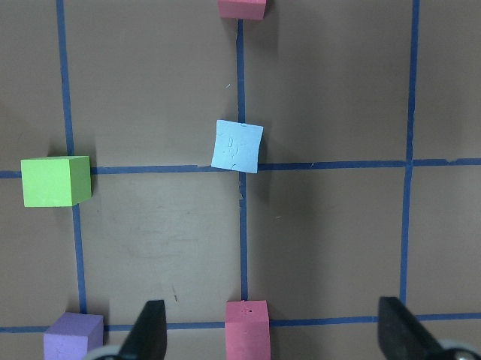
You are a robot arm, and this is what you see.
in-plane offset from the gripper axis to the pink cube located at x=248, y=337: left: 0.01 m; down: 0.19 m
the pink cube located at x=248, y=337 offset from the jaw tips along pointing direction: 0.29 m
